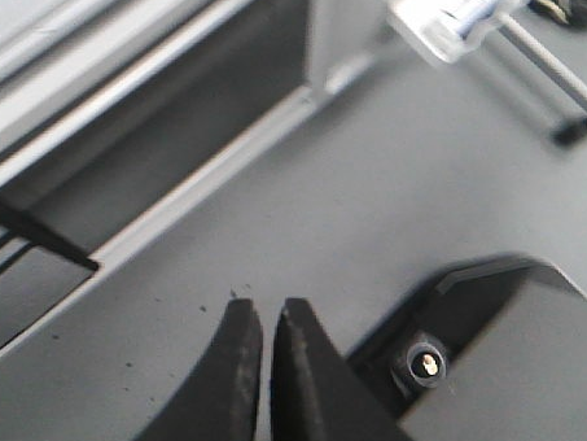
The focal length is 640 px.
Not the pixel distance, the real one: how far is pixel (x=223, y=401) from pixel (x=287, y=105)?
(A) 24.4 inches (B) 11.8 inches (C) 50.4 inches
(A) 24.4 inches

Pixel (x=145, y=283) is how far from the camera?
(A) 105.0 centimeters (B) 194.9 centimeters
(A) 105.0 centimeters

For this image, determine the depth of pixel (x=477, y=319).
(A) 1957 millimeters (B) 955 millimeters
(B) 955 millimeters

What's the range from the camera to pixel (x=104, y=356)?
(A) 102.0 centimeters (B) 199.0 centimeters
(A) 102.0 centimeters

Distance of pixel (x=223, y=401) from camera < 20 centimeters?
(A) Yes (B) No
(A) Yes

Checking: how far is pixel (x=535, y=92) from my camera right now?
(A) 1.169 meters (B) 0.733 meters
(A) 1.169 meters

